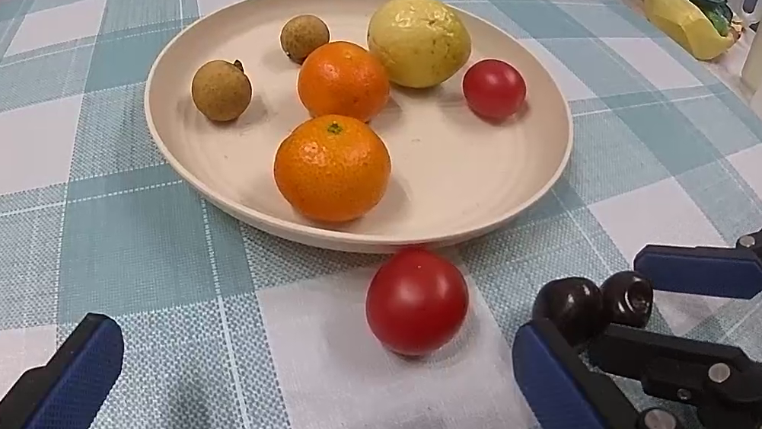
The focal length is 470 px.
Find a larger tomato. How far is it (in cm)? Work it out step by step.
Pixel: (416, 302)
Endpoints: (386, 348), (446, 258)
Span in the image = √((446 − 386)² + (348 − 258)²) = 108 px
True span ≈ 3.8 cm
Distance = focal length × true span / span in the image = 470 × 3.8 / 108 = 16.5 cm
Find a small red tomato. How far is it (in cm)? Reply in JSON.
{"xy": [494, 89], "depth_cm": 24.7}
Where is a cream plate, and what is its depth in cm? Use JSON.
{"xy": [490, 193], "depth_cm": 22.3}
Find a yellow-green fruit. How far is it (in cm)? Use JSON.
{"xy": [419, 41], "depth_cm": 24.7}
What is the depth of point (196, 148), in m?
0.24
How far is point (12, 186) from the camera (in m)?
0.22
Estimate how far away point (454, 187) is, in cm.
22.7
